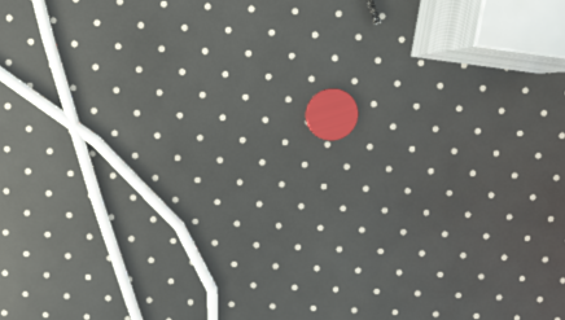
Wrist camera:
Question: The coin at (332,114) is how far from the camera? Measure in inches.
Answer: 8.8 inches.

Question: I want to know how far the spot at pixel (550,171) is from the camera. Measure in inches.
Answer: 9.5 inches.

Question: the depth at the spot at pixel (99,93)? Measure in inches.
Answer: 8.2 inches.

